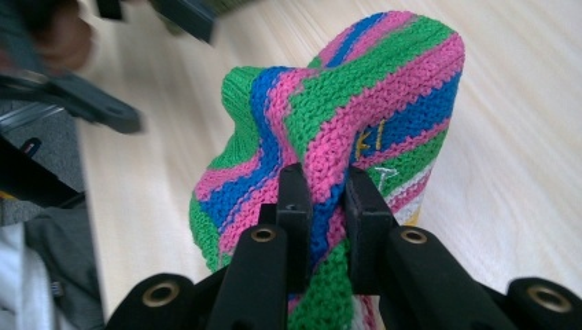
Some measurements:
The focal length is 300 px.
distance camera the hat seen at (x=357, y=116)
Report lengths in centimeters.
about 9.1 centimeters

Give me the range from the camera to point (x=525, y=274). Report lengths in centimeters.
about 16.5 centimeters

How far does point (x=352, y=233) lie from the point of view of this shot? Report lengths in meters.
about 0.078 meters

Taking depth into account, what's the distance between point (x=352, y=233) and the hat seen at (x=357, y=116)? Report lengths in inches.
about 1.4 inches

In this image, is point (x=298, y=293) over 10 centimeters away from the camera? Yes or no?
no

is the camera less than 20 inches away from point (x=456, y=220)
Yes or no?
yes

